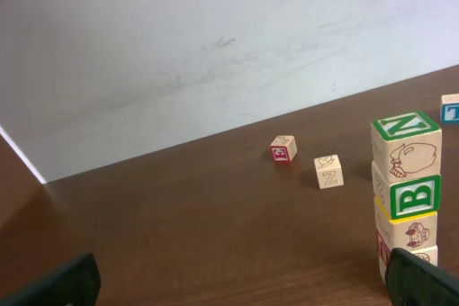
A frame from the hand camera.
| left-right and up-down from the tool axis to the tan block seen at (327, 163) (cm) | right 10.5, down 9.2 |
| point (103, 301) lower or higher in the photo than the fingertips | lower |
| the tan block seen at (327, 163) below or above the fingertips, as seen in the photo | above |
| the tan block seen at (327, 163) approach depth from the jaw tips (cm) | 26.2 |
